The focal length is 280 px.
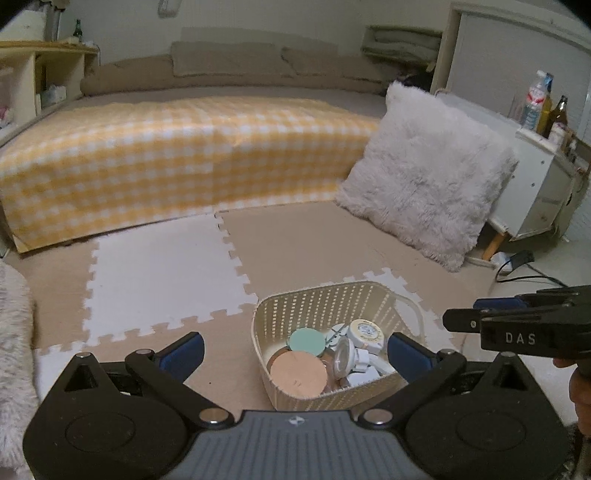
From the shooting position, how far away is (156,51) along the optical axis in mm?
1303

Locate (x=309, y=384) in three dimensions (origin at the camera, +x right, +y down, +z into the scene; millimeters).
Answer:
(16, 160, 281)

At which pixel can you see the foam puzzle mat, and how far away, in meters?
[158,270], 0.454 meters

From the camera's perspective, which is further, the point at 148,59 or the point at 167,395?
the point at 148,59

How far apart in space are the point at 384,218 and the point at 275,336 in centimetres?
40.1

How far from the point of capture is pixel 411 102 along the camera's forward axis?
0.572 m

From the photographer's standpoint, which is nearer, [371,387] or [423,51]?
[371,387]

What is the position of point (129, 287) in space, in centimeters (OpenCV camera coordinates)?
(-28.5, 7.5, 41.0)

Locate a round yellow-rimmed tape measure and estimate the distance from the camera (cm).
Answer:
(365, 330), 35.5 cm

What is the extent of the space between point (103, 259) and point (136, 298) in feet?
0.474

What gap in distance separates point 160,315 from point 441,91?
88.9 cm

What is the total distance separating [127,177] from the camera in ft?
1.527

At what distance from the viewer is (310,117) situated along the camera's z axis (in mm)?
604

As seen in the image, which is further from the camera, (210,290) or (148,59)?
(148,59)

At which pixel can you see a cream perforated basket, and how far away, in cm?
(335, 303), 36.6 cm

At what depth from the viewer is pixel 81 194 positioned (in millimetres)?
435

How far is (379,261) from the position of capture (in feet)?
1.828

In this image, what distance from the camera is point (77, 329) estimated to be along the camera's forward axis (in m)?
0.321

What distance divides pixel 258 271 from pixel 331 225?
9.20 inches

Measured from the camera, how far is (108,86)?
3.481 ft

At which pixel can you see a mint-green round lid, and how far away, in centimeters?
(307, 341), 35.1 centimeters

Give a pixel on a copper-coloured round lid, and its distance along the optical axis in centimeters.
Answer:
[298, 375], 28.9 centimeters

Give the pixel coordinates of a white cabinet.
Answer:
(538,184)
